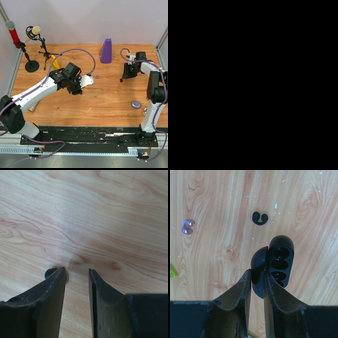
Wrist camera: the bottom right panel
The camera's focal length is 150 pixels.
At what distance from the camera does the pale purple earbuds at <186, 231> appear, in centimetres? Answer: Roughly 30 cm.
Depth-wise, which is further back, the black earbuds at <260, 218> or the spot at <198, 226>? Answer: The spot at <198, 226>, I'd say.
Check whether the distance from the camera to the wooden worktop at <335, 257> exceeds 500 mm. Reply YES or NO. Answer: NO.
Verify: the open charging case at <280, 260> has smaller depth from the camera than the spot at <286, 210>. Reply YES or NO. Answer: YES.
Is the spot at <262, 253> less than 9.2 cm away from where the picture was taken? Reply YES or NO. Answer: NO.
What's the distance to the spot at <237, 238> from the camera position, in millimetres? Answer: 288 mm or so.
